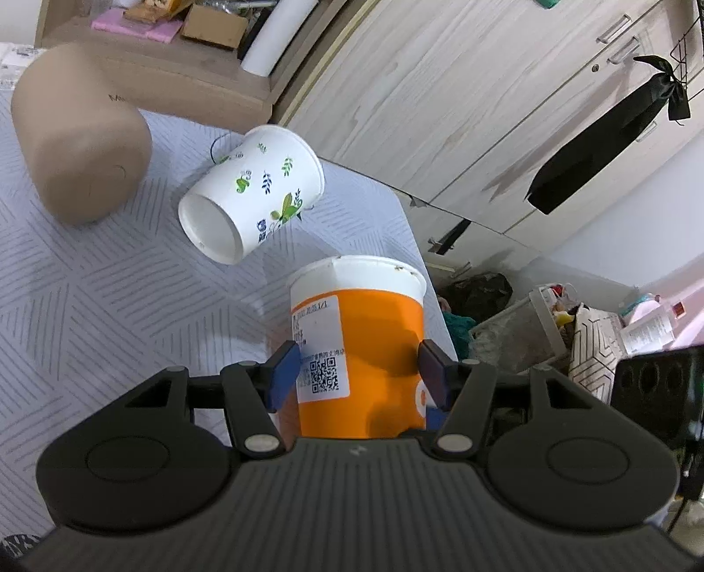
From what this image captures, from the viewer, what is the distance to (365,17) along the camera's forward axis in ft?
1.08

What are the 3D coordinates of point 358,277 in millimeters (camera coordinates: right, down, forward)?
(1, 2, 148)

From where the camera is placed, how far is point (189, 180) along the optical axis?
0.20 meters

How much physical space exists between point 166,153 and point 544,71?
0.56 meters

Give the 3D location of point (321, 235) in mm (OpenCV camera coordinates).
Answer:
(-26, -29, 249)

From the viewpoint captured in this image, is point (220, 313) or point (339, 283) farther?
point (220, 313)

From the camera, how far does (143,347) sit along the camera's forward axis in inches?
5.20

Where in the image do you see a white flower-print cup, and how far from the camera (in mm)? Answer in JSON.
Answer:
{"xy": [250, 198], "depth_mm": 157}

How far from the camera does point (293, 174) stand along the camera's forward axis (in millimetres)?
180

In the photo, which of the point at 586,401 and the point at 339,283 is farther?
the point at 339,283

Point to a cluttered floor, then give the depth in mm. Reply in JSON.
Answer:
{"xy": [528, 326], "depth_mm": 801}

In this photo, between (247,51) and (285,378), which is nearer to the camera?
(285,378)

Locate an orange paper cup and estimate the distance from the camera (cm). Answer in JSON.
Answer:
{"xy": [361, 348], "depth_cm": 13.5}

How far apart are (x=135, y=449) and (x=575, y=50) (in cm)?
66.6

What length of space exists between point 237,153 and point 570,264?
1194 mm

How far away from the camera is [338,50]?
368 mm

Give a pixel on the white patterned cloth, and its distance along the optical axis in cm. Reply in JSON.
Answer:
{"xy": [87, 308], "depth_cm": 12.0}

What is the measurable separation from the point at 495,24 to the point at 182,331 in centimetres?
51.7

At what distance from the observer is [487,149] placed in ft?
1.86

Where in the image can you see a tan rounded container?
(78,137)

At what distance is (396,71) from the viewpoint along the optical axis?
405 millimetres

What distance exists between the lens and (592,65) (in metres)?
0.39
